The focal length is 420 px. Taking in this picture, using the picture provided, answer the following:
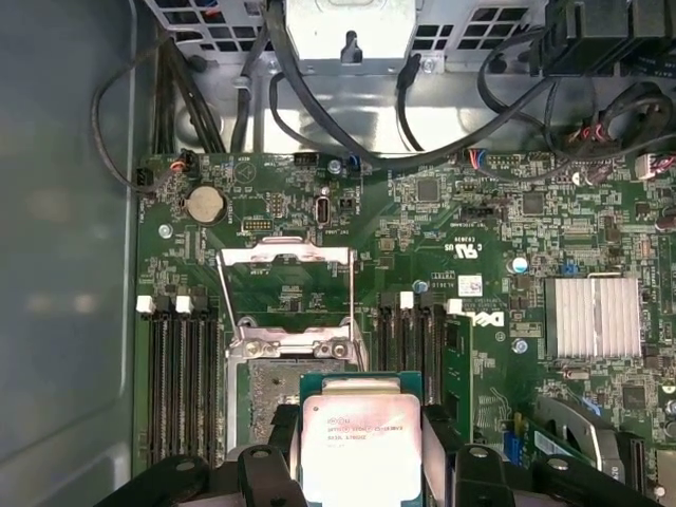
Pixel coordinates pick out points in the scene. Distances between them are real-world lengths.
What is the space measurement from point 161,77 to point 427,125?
0.163 meters

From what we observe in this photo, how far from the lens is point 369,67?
16.4cm

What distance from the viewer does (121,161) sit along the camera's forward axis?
221mm

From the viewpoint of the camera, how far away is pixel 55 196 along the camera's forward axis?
169mm

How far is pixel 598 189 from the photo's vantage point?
0.231 metres

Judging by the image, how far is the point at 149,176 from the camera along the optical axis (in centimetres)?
22.9

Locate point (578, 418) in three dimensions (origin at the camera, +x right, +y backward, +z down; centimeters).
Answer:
(9.8, -16.8, 6.5)

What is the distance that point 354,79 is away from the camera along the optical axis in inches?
9.87

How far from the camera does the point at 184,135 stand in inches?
9.93

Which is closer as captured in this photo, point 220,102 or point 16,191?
point 16,191

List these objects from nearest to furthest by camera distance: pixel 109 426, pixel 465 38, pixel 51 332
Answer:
pixel 51 332, pixel 109 426, pixel 465 38

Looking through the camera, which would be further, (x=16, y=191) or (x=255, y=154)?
(x=255, y=154)

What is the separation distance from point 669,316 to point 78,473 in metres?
0.307

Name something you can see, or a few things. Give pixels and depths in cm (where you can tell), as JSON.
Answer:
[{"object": "cpu cover", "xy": [282, 251]}, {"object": "finned heat sink", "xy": [588, 316], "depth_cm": 21.8}]

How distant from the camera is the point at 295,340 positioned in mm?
222

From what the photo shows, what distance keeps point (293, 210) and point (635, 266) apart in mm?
191

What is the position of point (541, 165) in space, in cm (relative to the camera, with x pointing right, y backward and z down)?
(11.5, -23.2, -5.2)

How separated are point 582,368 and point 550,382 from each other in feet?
0.062
